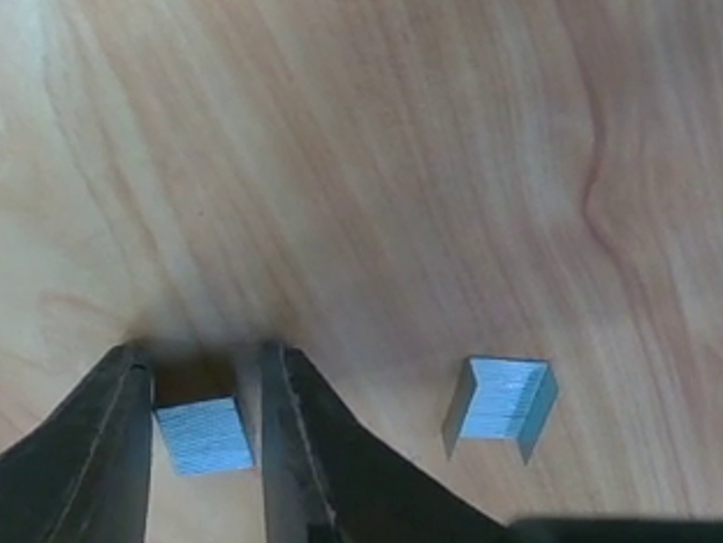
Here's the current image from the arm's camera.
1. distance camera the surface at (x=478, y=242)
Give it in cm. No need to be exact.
About 14 cm
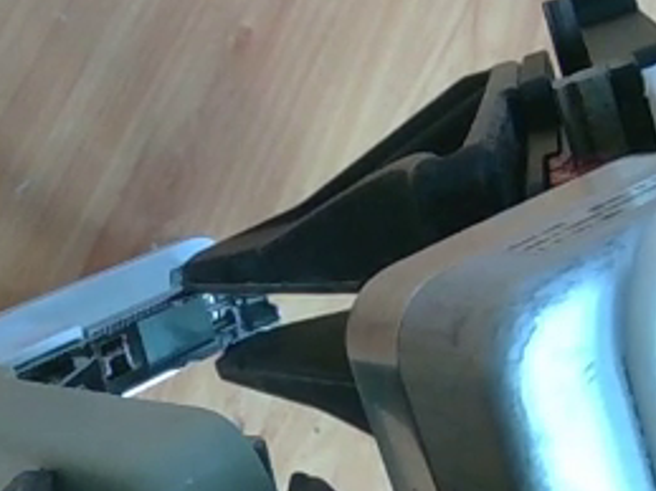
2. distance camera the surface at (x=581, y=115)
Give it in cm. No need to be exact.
About 14 cm
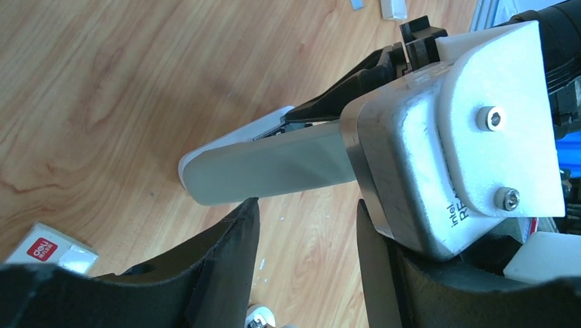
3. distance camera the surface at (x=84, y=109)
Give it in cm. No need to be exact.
About 18 cm
